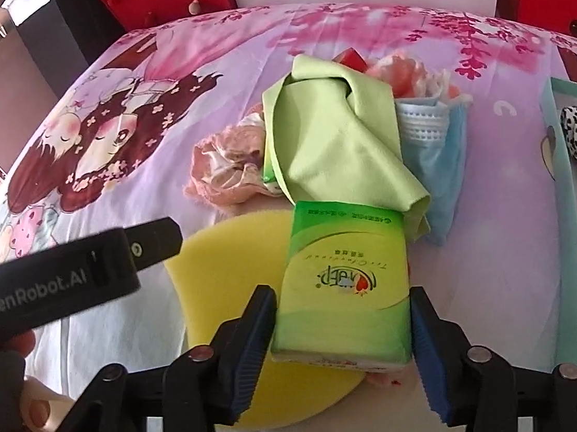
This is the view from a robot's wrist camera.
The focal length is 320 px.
A vertical line sweeps across the photo from left to right. Which does it reach last, the yellow sponge or the green tissue pack?
the green tissue pack
Suppose the yellow sponge gets towed away from the green tissue pack. Which side of the yellow sponge is at the back, left or right?
right
